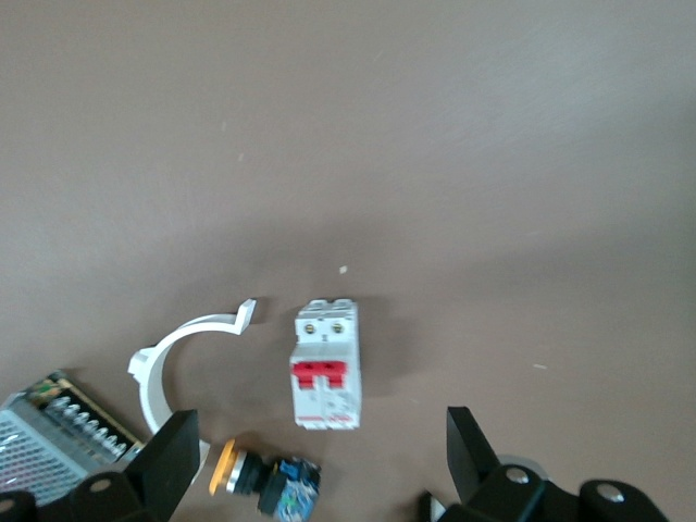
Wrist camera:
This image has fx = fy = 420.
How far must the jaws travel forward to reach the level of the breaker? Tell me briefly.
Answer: For the fingertips to be even with the breaker, the arm must advance 8.4 cm.
